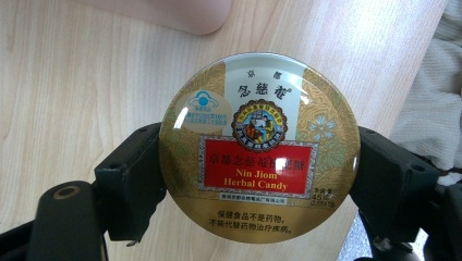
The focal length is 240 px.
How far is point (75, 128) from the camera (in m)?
0.231
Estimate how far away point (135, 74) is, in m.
0.211
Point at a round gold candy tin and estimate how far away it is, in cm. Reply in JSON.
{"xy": [259, 109], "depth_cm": 7.7}
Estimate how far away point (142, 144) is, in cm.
7.9
